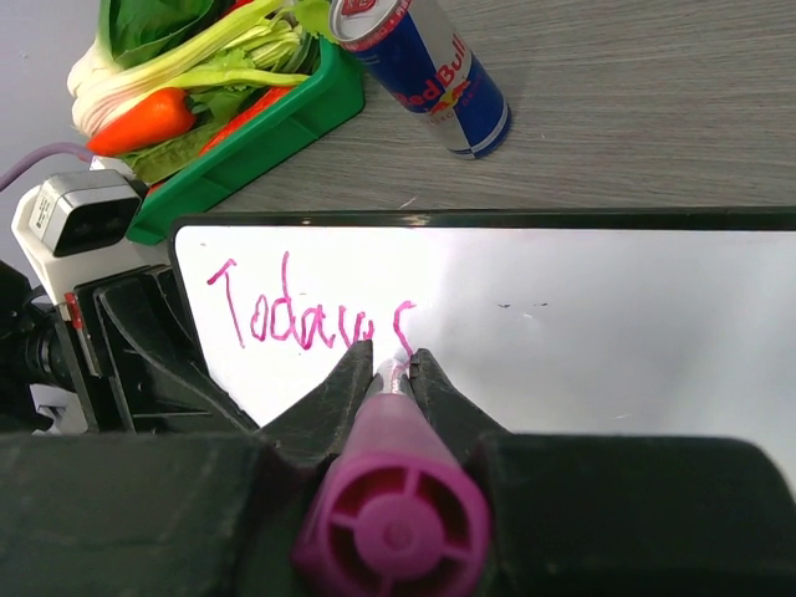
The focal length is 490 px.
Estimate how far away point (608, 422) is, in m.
0.159
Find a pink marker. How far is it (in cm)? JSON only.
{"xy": [396, 525], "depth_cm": 4.7}
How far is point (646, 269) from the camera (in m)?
0.139
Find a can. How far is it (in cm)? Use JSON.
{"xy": [407, 44], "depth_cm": 24.7}
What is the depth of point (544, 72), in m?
0.331
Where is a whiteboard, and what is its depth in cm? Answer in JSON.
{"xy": [567, 330], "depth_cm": 15.7}
